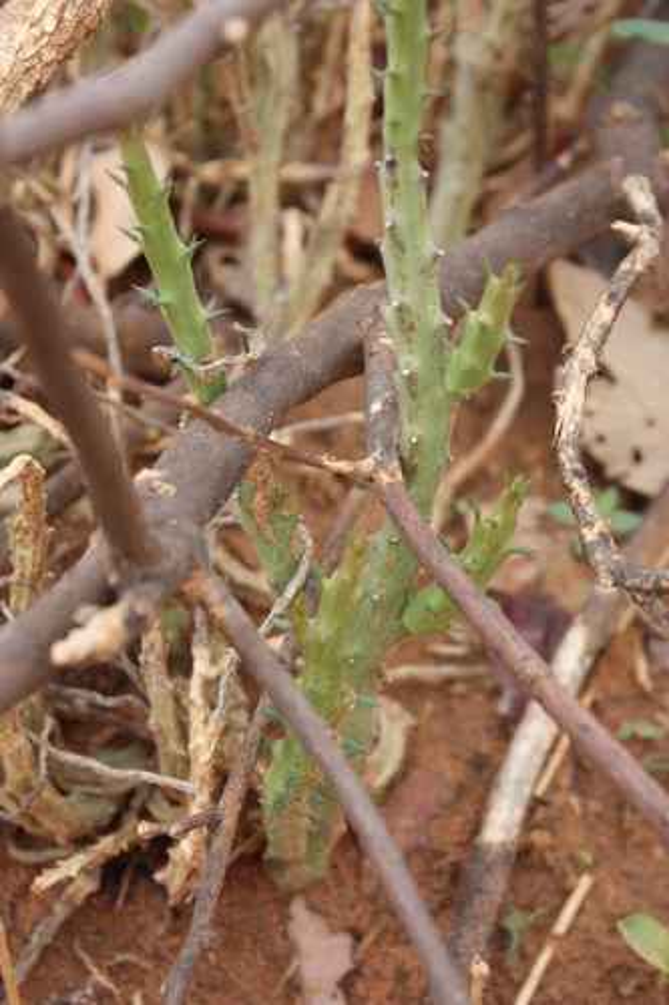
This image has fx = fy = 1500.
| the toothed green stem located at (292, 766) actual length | 0.113 m. |
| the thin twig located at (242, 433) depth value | 0.410 m. |
